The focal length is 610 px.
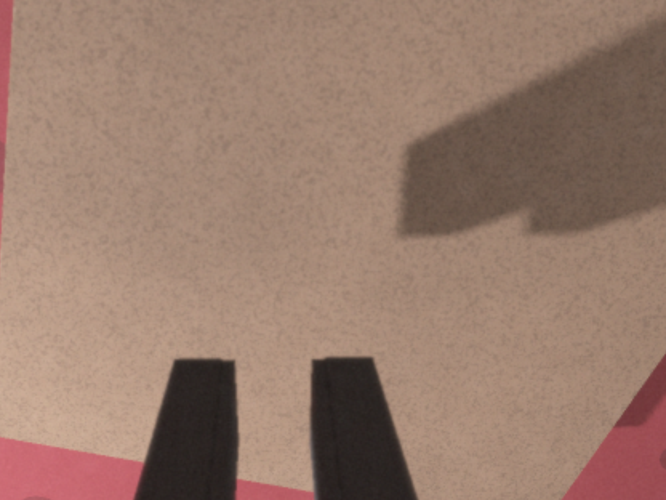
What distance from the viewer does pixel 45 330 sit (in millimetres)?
152

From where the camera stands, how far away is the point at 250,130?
0.13m

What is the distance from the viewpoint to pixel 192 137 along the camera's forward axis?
0.433ft

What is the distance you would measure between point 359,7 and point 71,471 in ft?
0.70

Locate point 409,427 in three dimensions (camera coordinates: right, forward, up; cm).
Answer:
(2.2, 18.0, -5.1)

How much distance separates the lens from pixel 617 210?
152 millimetres

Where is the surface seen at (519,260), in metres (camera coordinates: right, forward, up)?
(0.045, 0.156, -0.003)

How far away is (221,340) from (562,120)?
0.318 feet

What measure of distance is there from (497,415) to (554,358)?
0.02 m

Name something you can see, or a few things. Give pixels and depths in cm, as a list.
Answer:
- box (359,172): 14.0 cm

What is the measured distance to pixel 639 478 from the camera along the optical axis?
0.877ft

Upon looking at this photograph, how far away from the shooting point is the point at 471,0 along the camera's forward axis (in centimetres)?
12.5

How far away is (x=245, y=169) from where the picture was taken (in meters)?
0.14

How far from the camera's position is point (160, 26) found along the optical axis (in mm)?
120
